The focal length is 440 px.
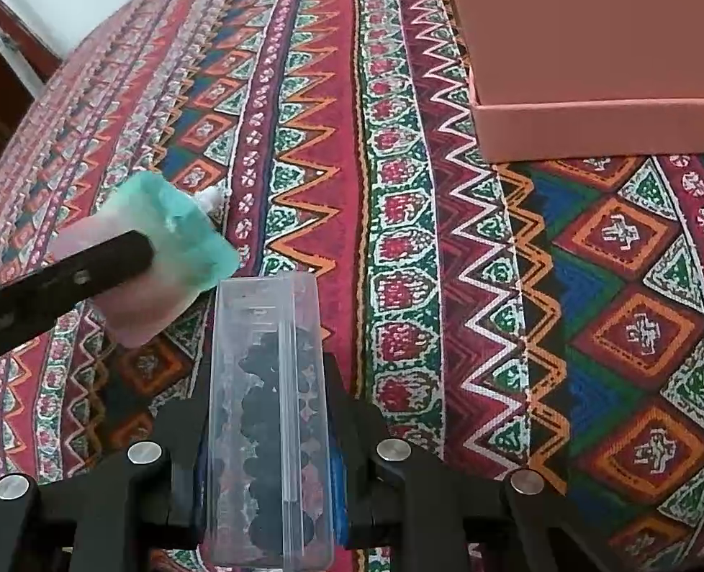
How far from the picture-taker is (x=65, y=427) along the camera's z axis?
0.636ft

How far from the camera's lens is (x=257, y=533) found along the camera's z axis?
2.94 inches

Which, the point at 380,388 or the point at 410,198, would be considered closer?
the point at 380,388

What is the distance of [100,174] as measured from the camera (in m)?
0.32

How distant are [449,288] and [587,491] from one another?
0.275 ft

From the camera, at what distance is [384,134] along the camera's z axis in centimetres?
20.0

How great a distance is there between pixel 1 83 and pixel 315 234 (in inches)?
64.92

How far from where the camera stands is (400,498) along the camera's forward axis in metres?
0.07

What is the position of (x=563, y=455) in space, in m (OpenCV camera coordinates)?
(0.065, 0.050, 0.115)

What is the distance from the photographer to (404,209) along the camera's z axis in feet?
0.58

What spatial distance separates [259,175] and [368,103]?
68 mm

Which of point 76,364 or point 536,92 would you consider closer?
point 536,92

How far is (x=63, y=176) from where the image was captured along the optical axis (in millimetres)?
352

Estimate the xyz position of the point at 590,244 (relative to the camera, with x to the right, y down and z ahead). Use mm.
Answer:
(87, -13, 142)

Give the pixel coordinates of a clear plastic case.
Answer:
[265, 415]

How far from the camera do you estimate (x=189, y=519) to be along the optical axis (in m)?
0.07

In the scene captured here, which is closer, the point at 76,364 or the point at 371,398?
the point at 371,398

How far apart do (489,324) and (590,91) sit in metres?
0.10
